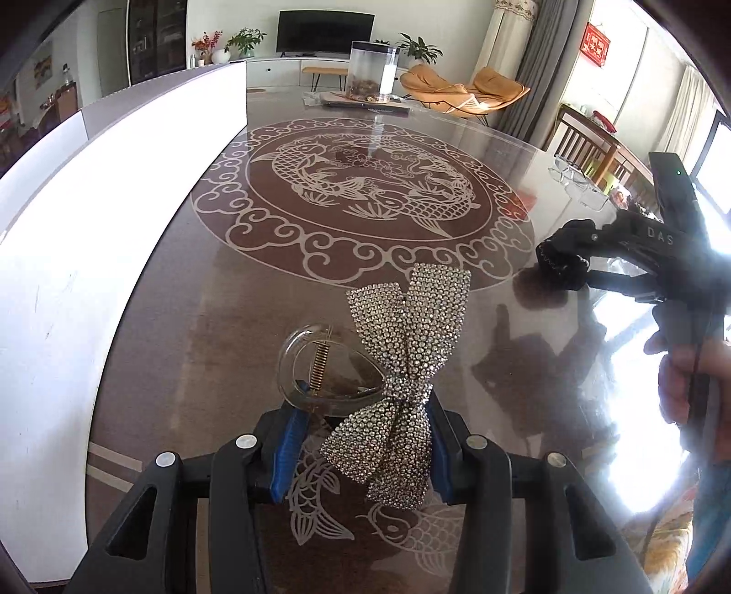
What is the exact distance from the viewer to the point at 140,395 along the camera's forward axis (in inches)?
4.44

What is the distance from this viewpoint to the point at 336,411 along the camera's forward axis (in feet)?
0.35

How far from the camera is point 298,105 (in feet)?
1.22

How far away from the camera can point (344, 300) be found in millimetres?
164

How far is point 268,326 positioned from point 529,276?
210mm

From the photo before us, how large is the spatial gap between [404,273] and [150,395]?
171 millimetres

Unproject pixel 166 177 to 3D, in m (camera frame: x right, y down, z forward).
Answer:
(-0.146, -0.106, 0.157)

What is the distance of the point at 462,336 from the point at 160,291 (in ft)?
0.64

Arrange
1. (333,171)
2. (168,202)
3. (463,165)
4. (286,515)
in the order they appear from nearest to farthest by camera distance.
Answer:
(286,515), (168,202), (333,171), (463,165)

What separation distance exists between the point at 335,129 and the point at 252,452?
0.38 metres

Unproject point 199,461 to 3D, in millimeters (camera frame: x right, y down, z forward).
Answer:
(-51, 46, 71)

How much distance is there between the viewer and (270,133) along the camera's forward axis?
0.950 feet

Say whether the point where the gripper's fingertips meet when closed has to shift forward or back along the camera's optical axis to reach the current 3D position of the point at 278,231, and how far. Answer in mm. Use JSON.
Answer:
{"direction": "forward", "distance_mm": 59}

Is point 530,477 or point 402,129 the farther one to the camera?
point 402,129

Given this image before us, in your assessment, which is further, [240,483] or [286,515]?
[286,515]

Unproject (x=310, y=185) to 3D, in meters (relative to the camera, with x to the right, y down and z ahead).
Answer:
(-0.042, -0.116, 0.227)

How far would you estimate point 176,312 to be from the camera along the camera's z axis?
0.14 meters

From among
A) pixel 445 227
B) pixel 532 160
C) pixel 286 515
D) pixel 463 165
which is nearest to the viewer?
pixel 286 515

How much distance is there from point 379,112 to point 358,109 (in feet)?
0.12

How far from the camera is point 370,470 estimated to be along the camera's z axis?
9.2cm

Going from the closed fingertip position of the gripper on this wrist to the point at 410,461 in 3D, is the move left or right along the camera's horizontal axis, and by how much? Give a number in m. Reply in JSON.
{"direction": "right", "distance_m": 0.019}

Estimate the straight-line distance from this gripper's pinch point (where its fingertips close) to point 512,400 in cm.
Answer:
9.4

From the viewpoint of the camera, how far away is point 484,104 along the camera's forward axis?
143.3 cm

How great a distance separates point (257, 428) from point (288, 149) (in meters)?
0.29

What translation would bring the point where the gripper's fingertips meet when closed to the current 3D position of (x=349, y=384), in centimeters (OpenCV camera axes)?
(-0.4, -0.2, 0.5)

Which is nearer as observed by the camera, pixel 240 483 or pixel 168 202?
pixel 240 483

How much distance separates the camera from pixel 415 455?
92mm
